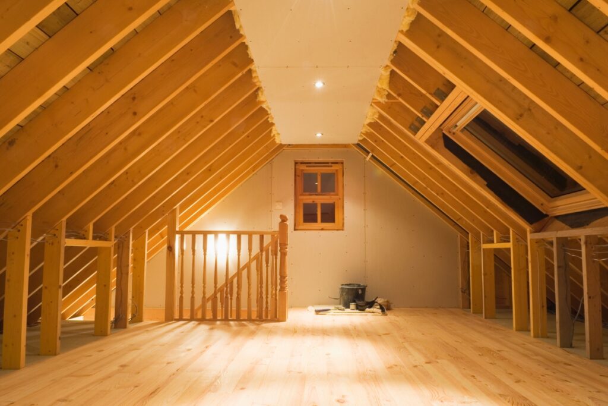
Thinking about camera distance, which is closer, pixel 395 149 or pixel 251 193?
pixel 395 149

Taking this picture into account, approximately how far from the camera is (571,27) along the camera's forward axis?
2422 millimetres

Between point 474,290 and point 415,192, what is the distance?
1.60m

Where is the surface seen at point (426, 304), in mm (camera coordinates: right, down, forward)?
(1743, 1435, 7012)

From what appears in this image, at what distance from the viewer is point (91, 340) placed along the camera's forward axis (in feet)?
14.5

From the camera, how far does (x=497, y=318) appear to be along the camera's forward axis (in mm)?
5793

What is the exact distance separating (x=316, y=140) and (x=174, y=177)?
1.99 meters

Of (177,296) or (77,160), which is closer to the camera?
(77,160)

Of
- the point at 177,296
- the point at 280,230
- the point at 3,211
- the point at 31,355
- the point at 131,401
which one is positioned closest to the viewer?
the point at 131,401

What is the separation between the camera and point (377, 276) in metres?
7.10

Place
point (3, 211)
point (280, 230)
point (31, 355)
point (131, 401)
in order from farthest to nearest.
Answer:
1. point (280, 230)
2. point (31, 355)
3. point (3, 211)
4. point (131, 401)

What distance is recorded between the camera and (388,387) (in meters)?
2.86

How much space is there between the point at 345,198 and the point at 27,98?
208 inches

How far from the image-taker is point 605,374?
315 cm

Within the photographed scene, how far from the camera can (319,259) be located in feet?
23.4

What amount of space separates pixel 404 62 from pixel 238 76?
4.22 ft

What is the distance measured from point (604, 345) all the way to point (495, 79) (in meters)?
2.55

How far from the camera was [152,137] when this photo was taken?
3697mm

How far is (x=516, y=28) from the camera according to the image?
2512mm

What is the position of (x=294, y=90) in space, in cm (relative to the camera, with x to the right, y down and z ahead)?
(-8, -96, 421)

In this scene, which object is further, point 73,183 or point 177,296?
point 177,296

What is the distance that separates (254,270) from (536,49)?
4997 millimetres

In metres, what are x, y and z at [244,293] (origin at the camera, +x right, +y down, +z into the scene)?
(-0.84, 1.29, 7.02)
